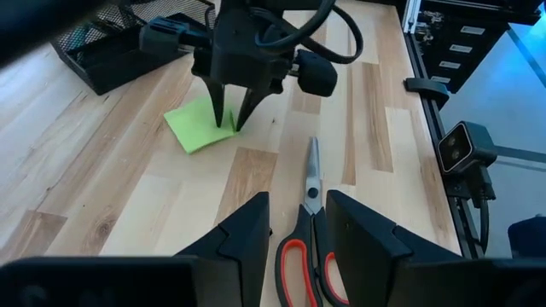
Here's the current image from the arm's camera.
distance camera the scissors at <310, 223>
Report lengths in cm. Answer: 26.2 cm
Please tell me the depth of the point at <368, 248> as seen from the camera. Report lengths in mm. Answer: 70 mm
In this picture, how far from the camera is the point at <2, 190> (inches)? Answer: 10.4 in
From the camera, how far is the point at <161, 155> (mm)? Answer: 305 mm
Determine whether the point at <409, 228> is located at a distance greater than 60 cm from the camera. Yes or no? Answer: no
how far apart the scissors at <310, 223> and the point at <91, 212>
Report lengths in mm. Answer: 207 mm
